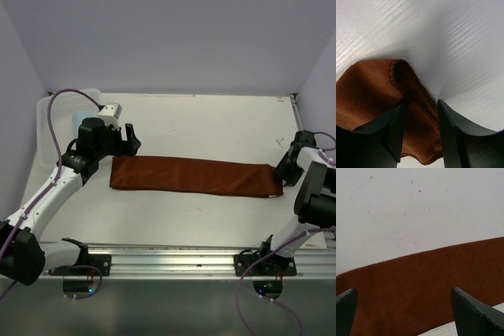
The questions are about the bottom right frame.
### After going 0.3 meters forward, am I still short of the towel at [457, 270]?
no

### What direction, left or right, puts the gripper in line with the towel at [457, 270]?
right

